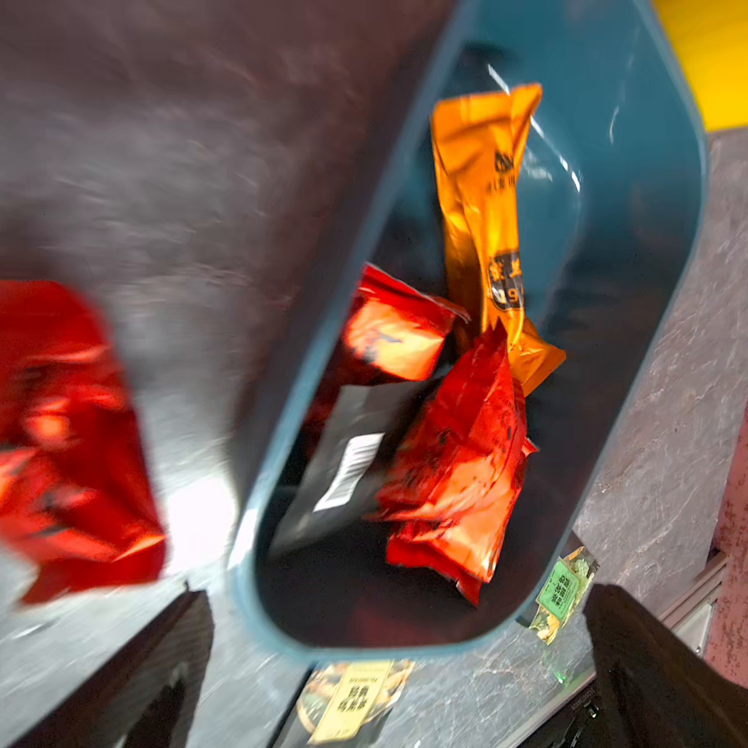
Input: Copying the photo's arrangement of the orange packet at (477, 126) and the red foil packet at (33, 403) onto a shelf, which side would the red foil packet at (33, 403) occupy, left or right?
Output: Left
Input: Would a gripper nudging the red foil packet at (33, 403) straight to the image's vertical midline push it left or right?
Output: Right
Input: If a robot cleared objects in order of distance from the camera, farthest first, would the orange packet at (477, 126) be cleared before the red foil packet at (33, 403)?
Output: Yes
